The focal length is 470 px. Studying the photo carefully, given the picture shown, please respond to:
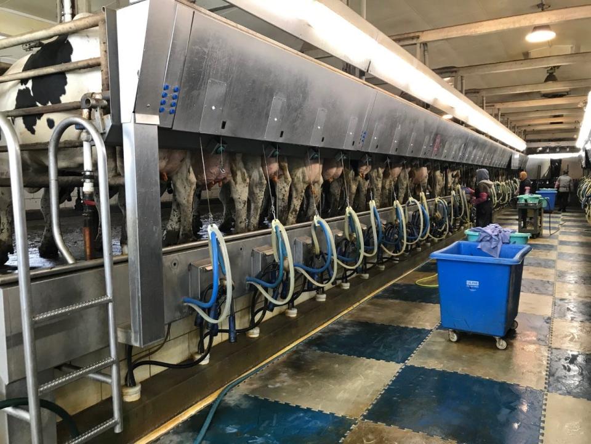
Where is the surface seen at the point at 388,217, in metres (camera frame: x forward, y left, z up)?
(6.45, -1.28, 0.06)

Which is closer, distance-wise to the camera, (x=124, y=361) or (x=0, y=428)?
(x=0, y=428)

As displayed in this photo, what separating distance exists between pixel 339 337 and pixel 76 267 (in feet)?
8.46

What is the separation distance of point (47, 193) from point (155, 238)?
1.97 m

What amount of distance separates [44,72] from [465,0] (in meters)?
5.58

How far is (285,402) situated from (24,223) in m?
1.97

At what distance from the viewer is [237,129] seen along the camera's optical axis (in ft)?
10.5

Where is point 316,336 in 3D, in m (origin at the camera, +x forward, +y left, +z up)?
(4.27, -0.19, -1.04)

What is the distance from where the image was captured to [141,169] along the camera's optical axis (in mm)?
2377

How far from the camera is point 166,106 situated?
8.41 feet

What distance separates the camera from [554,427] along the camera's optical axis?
2639 millimetres

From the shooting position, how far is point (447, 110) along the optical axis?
24.4ft

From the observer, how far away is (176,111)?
8.66ft

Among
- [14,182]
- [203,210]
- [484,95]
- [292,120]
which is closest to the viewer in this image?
[14,182]

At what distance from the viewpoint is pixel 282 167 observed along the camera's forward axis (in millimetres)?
4598

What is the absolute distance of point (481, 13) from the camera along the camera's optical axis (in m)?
6.76

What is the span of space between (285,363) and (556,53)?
28.3 feet

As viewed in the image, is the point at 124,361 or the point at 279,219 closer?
the point at 124,361

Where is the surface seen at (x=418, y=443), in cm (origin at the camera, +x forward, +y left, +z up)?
(252, -66, -119)

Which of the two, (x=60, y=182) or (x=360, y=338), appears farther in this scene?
(x=360, y=338)

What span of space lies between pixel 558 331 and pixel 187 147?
3.62m

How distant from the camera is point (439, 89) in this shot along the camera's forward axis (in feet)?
20.2

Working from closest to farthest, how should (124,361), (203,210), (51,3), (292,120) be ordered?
(124,361)
(292,120)
(51,3)
(203,210)
